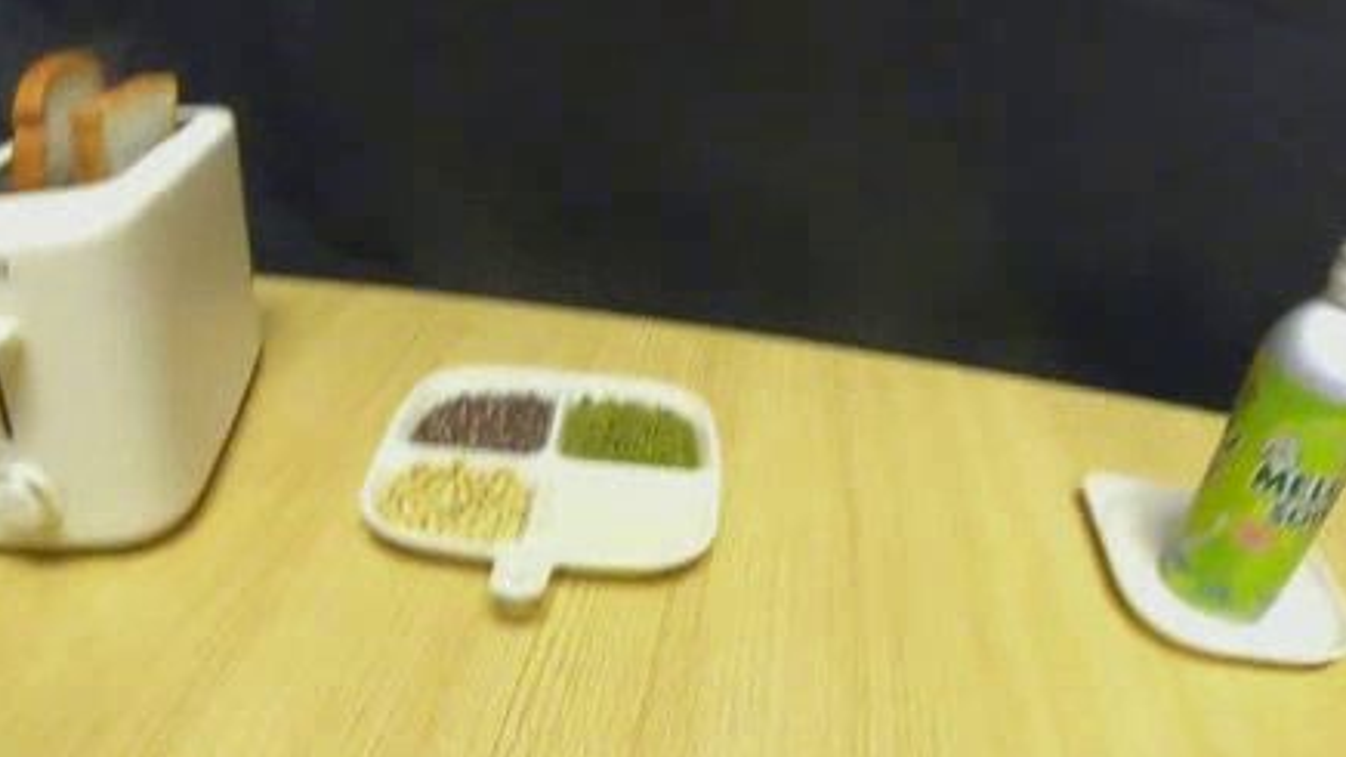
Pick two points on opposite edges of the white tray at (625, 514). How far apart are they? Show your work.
Physical size: about 16.3 cm
Edge pixels: (370, 472), (717, 507)
Size in pixels = sqrt((717 - 370)^2 + (507 - 472)^2) = 349 px
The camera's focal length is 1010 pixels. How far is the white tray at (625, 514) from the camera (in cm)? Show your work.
Distance = focal length * physical size / size in pixels = 1010 * 16.3 / 349 = 47.2 cm
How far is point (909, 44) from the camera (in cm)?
56.6
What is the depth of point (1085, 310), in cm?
64.6
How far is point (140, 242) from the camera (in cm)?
35.7
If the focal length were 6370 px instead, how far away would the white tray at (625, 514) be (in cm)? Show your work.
Distance = focal length * physical size / size in pixels = 6370 * 16.3 / 349 = 297.5 cm
